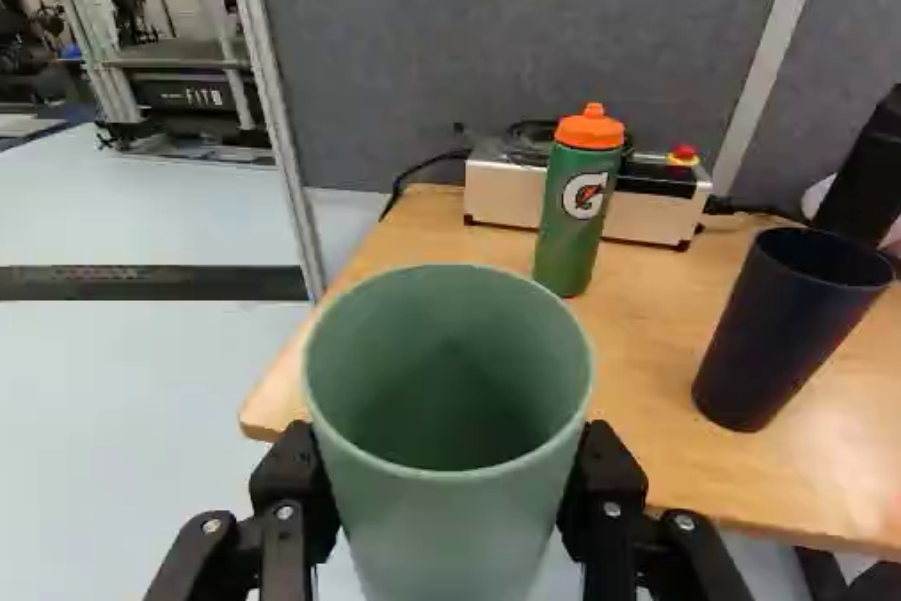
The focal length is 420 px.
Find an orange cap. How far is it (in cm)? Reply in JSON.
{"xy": [590, 130], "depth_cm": 42.1}
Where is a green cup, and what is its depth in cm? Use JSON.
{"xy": [448, 374], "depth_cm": 16.3}
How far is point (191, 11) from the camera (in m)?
5.709
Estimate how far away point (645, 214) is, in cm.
61.7
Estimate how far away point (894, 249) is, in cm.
57.2
